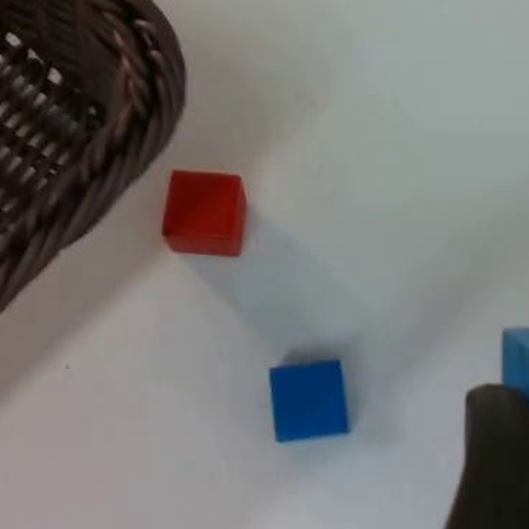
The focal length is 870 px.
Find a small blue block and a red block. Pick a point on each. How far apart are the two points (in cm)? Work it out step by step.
Small blue block: pixel (308, 392), depth ≈ 34.0 cm
Red block: pixel (205, 203), depth ≈ 36.5 cm
Gap in the image plane ≈ 8.7 cm
Depth gap = 36.5 − 34.0 = 2.5 cm
Distance = √(gap in the image plane² + depth gap²) = √(8.7² + 2.5²) = 9.1 cm
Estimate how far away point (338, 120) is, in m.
0.41
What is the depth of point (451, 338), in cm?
37.9
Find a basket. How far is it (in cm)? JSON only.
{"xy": [53, 67], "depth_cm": 39.7}
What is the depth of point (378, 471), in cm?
35.8
